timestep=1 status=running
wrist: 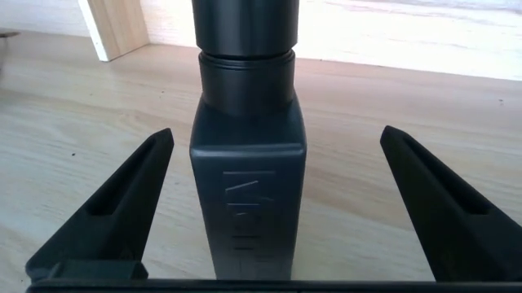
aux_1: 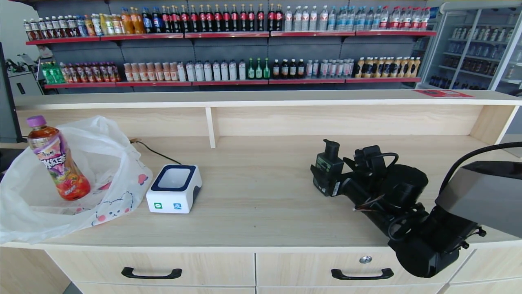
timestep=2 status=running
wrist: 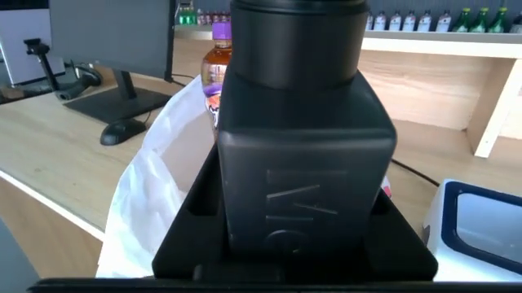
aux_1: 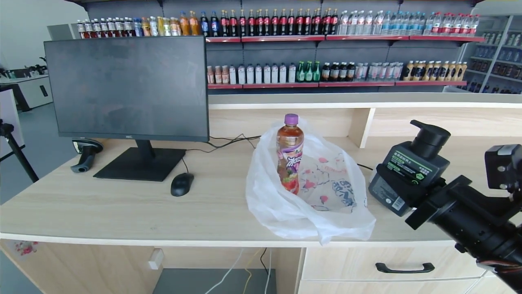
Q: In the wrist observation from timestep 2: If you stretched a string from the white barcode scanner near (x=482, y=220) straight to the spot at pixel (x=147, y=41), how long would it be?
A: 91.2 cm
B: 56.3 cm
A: B
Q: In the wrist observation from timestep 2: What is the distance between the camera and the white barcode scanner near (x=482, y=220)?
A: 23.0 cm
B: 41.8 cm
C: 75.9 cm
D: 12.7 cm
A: A
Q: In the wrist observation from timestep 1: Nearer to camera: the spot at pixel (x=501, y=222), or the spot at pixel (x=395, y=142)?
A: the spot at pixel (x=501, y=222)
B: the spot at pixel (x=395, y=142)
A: A
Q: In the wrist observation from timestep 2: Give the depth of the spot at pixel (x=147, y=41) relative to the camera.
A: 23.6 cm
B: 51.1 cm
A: B
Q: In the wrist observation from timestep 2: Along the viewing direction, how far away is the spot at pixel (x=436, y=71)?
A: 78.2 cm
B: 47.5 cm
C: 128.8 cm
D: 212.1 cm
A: B
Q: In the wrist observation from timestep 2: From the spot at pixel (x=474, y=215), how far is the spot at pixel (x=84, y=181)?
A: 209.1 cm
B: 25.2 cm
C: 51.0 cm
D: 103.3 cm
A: C
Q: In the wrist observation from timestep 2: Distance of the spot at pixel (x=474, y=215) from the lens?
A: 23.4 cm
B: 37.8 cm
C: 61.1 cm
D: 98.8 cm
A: A
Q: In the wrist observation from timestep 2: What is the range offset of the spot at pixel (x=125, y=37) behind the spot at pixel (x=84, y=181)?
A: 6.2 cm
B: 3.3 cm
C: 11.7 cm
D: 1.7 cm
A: C
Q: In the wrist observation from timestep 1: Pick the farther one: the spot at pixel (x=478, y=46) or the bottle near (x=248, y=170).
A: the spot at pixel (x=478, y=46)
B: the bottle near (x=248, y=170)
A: A
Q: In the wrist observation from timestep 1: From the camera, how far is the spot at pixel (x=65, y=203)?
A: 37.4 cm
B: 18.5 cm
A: B
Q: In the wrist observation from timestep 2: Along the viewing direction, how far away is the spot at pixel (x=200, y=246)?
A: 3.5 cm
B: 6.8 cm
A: B
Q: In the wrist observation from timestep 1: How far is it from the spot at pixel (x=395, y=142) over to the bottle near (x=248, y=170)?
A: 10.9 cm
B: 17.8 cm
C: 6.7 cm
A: C
